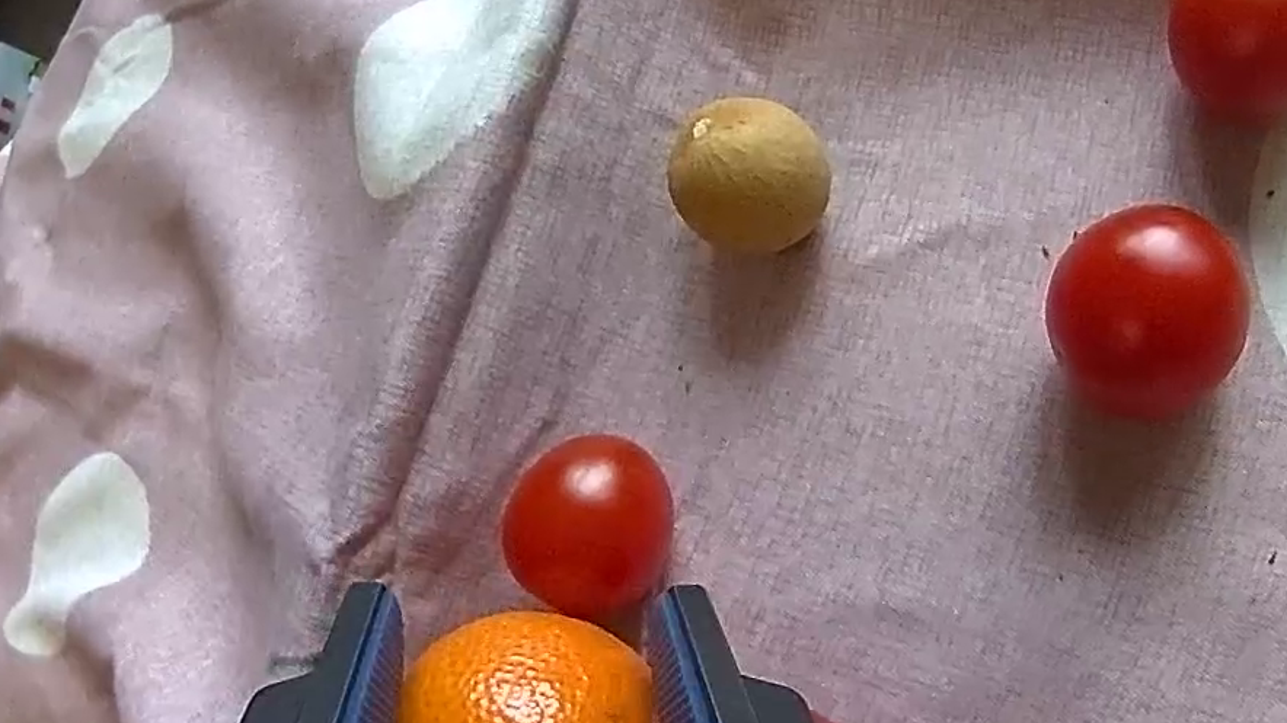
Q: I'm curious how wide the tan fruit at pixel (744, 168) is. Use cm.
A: Around 2.6 cm.
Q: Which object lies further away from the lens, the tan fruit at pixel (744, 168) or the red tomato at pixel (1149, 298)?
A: The tan fruit.
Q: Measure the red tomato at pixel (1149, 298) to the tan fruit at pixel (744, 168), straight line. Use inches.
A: Around 2.5 in.
